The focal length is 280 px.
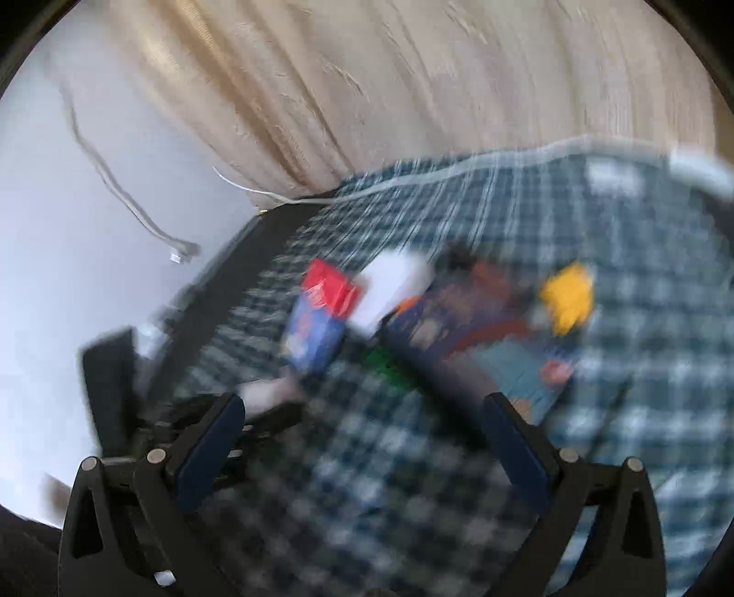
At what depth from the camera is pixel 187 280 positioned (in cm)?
67.8

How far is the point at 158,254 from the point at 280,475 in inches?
27.48

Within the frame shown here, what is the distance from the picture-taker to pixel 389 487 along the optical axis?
150mm

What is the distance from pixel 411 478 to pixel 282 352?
0.612 feet

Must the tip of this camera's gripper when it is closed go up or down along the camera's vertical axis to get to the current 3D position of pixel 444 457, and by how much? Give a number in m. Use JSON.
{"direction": "down", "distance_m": 0.049}

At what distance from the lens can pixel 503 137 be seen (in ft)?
1.136

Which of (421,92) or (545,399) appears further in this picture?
(421,92)

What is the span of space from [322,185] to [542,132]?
479mm

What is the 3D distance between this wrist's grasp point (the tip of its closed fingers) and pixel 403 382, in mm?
71

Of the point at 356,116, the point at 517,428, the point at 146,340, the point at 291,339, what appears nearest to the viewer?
the point at 517,428

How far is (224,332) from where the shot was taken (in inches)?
15.11

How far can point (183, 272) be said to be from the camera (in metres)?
0.666

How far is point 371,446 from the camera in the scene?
0.581ft

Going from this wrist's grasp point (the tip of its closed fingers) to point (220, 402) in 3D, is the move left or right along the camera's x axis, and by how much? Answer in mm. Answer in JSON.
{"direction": "left", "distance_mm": 56}

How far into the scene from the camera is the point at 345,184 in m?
0.554

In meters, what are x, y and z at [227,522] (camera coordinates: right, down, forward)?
(-0.115, 0.179, 0.172)

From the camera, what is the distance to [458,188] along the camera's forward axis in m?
0.345

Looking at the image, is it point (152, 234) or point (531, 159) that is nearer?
point (531, 159)

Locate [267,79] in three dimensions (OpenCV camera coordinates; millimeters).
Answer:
(-176, -438, 369)

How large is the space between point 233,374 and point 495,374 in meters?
0.284

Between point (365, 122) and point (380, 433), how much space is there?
19.53 inches

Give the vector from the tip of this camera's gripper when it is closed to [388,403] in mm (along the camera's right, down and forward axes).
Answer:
(18, 27, 64)

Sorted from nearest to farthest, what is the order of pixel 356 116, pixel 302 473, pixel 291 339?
pixel 302 473 < pixel 291 339 < pixel 356 116

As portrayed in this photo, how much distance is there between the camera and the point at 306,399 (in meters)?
0.231

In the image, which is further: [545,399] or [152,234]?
[152,234]

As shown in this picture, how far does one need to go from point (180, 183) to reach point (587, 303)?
87.1 cm

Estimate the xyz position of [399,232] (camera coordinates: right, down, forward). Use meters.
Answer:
(0.046, -0.100, 0.334)
